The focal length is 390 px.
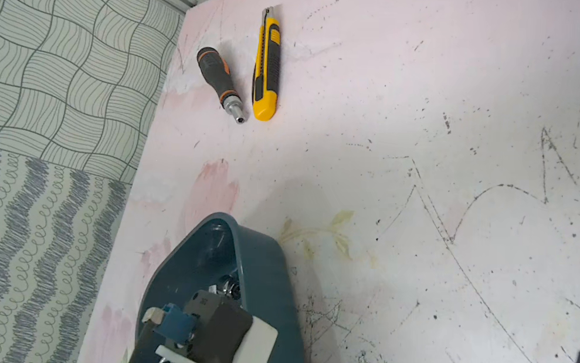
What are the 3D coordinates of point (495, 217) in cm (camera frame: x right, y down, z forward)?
(14.4, 2.4, 25.3)

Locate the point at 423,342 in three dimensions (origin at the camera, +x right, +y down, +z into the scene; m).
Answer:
(0.097, 0.108, 0.275)

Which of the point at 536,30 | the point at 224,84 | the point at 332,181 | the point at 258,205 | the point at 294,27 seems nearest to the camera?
the point at 536,30

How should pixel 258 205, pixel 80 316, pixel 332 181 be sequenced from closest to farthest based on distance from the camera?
pixel 332 181
pixel 258 205
pixel 80 316

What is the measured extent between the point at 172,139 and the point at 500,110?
53.2cm

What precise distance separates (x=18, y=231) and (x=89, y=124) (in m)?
0.176

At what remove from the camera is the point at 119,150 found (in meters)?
0.786

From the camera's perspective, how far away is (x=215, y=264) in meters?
0.460

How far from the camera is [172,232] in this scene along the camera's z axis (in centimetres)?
60.1

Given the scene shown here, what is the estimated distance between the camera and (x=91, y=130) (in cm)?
75.9

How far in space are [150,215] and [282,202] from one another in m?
0.300

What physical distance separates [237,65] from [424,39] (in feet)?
1.046

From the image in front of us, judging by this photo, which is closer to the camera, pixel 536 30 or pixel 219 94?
pixel 536 30

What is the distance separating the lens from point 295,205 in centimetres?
42.1

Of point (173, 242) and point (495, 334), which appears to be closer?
point (495, 334)

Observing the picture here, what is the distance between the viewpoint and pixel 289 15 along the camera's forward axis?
0.530m

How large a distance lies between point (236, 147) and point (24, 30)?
1.310 ft

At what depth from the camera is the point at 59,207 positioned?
2.413 ft

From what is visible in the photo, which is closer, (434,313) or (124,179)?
(434,313)

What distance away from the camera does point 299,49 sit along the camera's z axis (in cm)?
49.1

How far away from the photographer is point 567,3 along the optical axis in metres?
0.245

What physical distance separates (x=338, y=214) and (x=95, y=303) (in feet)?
1.821

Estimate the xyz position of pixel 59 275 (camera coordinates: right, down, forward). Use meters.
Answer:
(-0.341, 0.134, 0.739)
